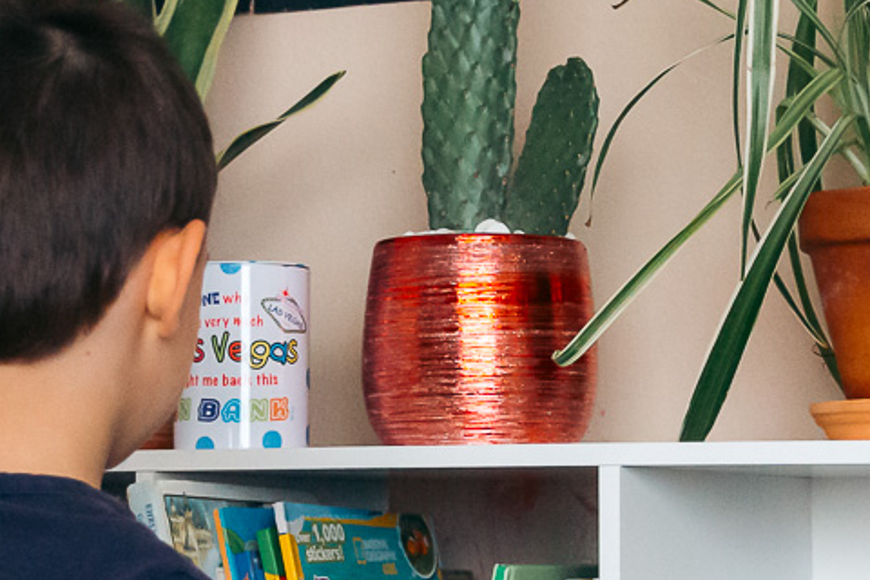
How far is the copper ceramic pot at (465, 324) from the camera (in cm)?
137.5
